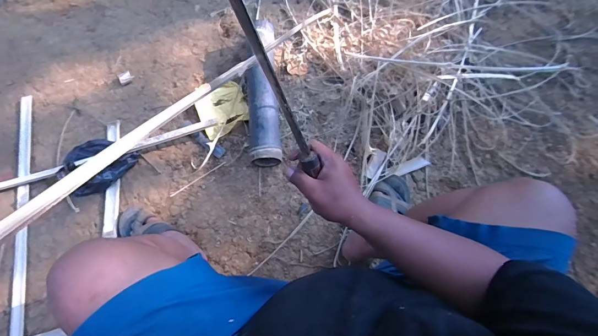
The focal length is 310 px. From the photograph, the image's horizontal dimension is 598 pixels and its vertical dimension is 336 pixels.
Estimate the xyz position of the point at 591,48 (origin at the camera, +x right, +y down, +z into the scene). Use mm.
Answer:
(1246, -510, 1313)

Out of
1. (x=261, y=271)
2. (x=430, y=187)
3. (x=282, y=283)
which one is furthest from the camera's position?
(x=430, y=187)

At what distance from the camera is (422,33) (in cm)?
110.4

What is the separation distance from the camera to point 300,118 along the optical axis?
3.353 ft

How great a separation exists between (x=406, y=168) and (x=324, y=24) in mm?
605

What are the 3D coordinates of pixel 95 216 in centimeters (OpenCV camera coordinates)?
(-60.2, 14.4, 91.1)

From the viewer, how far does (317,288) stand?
15.17 inches

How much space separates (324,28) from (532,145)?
0.82 m

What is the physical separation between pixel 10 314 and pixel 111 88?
710 millimetres

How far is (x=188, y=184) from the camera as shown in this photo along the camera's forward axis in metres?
0.94

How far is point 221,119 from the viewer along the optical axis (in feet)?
3.23

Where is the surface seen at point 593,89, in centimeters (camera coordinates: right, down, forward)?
(111.0, -29.5, 116.1)

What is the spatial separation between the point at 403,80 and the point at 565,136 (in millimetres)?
593

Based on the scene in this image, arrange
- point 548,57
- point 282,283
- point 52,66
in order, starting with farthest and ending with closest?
point 548,57 > point 52,66 > point 282,283

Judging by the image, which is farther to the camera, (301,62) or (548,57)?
(548,57)

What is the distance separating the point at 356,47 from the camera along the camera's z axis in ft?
3.59

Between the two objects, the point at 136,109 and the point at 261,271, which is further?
the point at 136,109

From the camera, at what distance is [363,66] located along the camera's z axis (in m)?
1.07

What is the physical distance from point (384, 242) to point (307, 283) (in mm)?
117

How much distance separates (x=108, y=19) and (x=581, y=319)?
1.47m

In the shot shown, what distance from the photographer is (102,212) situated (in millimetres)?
910

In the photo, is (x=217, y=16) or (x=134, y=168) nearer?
(x=134, y=168)

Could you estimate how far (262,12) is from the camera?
118.7 cm
